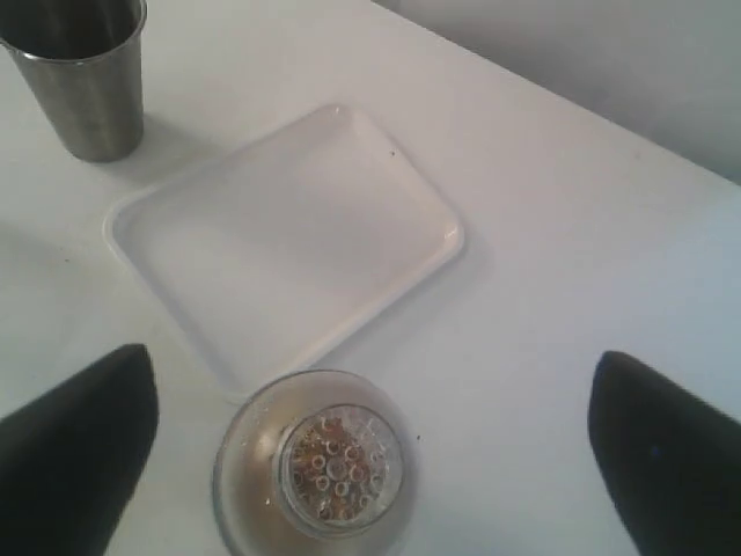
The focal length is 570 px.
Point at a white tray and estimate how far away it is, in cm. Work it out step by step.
Position in the image: (271, 251)
Opposite edges: (172, 317), (396, 146)
Size in pixels = sqrt((396 - 172)**2 + (317 - 146)**2) = 282 px
Real size ~ 24.1 cm
Distance = focal length * real size / size in pixels = 570 * 24.1 / 282 = 48.7 cm
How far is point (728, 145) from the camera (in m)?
0.62
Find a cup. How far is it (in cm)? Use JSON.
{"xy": [75, 49], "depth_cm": 41.0}
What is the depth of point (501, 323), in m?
0.47
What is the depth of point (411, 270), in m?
0.47
